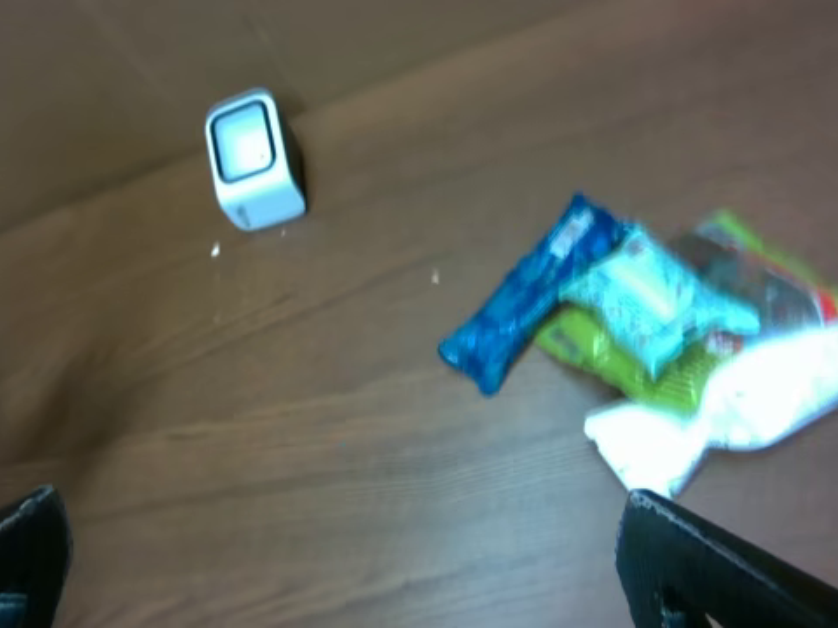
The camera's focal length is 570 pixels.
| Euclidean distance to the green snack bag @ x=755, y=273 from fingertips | 427 mm. |
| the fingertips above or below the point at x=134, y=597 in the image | Above. |
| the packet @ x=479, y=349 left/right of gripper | Right. |
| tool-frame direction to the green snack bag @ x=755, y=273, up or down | Down. |
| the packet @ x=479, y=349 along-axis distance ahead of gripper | 348 mm. |
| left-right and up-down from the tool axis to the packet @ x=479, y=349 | Right by 114 mm, then down by 155 mm. |
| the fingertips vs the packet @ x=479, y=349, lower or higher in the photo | Lower. |
